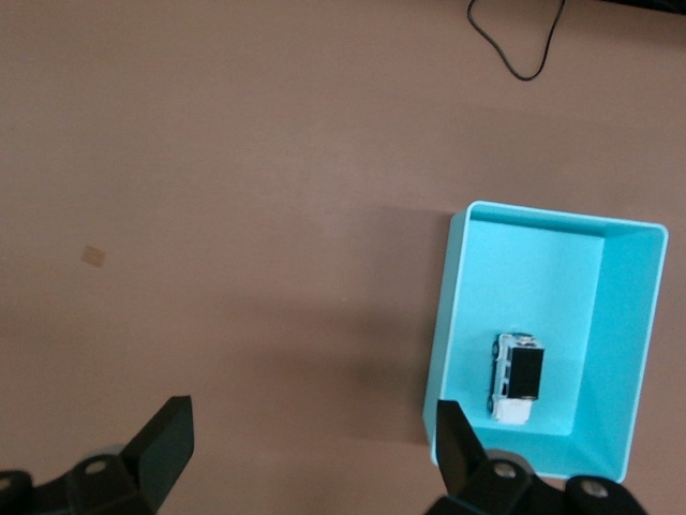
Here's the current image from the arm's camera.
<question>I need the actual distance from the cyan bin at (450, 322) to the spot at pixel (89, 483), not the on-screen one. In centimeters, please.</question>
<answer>Straight line: 44 cm.</answer>
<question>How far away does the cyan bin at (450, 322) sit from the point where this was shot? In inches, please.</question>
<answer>19 in or so.</answer>
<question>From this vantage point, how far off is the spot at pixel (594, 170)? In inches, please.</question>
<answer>The depth is 23 in.</answer>
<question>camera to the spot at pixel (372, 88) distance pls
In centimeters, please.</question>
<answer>The depth is 56 cm.</answer>
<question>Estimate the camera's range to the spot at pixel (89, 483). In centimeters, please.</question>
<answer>10 cm.</answer>
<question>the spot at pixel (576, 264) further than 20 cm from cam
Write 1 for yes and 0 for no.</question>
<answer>1</answer>
